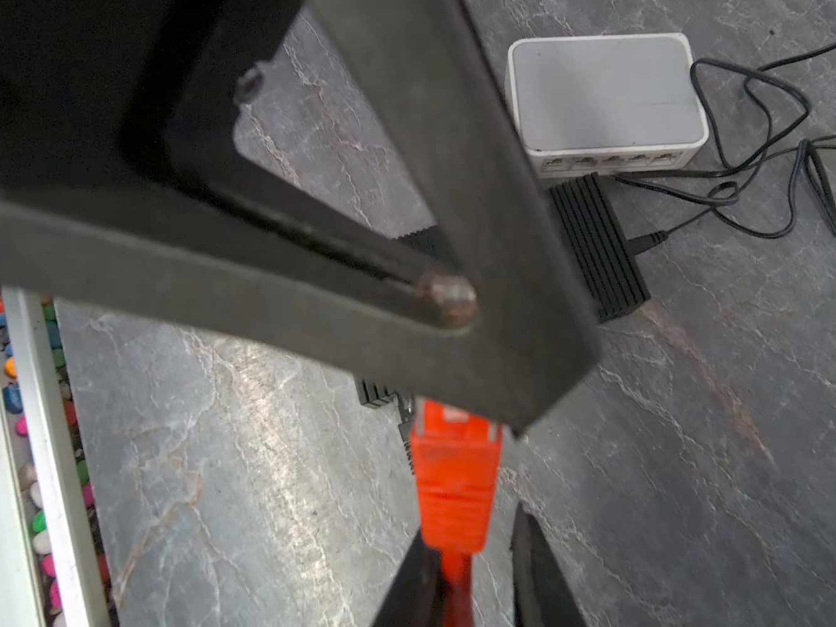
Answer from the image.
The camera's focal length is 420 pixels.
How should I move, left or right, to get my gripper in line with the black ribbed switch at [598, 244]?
Going by the photo, right.
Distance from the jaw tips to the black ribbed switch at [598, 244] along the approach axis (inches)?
5.1 in in the pointing direction.
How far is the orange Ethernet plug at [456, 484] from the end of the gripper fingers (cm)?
Roughly 4.1 cm.
